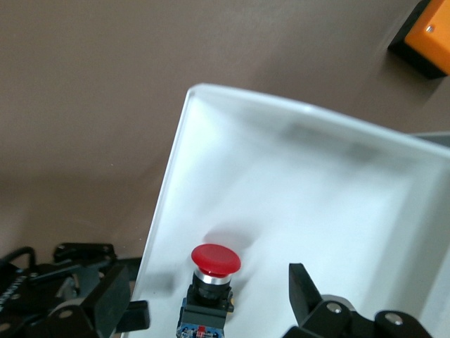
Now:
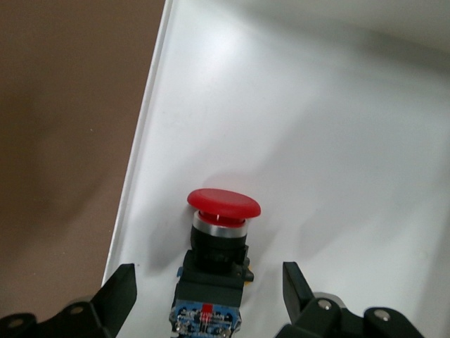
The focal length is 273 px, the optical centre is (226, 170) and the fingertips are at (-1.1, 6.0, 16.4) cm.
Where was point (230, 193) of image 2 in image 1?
[221, 249]
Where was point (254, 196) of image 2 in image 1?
[238, 251]
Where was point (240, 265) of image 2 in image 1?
[225, 300]
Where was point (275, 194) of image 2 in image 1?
[253, 249]
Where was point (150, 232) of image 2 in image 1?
[163, 271]
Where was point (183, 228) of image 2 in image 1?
[187, 269]
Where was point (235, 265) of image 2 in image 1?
[221, 300]
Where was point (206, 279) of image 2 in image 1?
[202, 310]
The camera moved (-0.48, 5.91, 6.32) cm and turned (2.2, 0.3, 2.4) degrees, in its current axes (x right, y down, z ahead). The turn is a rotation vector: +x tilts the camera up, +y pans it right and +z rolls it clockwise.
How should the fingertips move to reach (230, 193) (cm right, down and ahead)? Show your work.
Same point in image 1: (221, 249)
Lens distortion: small
Corrected for the turn = (221, 249) rotated by (-2.2, -0.3, -2.4) degrees = (223, 261)
Disparity in y = 261 - 193 = 68 px
Pixels from centre = 261 - 170 = 91 px
Depth = (focal length * move down - pixels from centre * move ahead) / disparity = (273 * 5.91 - 91 * 6.32) / 68 = (1613.43 - 575.12) / 68 = 1038.31 / 68 = 15.3 cm
Right of the camera = (x - centre x) * depth / focal length = (230 - 226) * 15.3 / 273 = 0.2 cm
Down from the camera = (y - centre y) * depth / focal length = (193 - 170) * 15.3 / 273 = 1.3 cm
From the fingertips = (right, down, depth) - fingertips = (0.2, 1.3, 15.3) - (-1.1, 6.0, 16.4) = (1.3, -4.7, -1.1) cm
If I closed now, would that point be between the fingertips? no
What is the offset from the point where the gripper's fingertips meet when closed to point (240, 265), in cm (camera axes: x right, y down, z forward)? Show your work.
Same point in image 1: (225, 300)
Lens distortion: small
Corrected for the turn = (225, 300) rotated by (-2.2, -0.3, -2.4) degrees = (229, 313)
Disparity in y = 313 - 265 = 48 px
Pixels from centre = 313 - 170 = 143 px
Depth = (focal length * move down - pixels from centre * move ahead) / disparity = (273 * 5.91 - 143 * 6.32) / 48 = (1613.43 - 903.76) / 48 = 709.67 / 48 = 14.8 cm
Right of the camera = (x - centre x) * depth / focal length = (240 - 226) * 14.8 / 273 = 0.8 cm
Down from the camera = (y - centre y) * depth / focal length = (265 - 170) * 14.8 / 273 = 5.2 cm
From the fingertips = (right, down, depth) - fingertips = (0.8, 5.2, 14.8) - (-1.1, 6.0, 16.4) = (1.9, -0.8, -1.6) cm
If I closed now, would that point be between the fingertips? yes
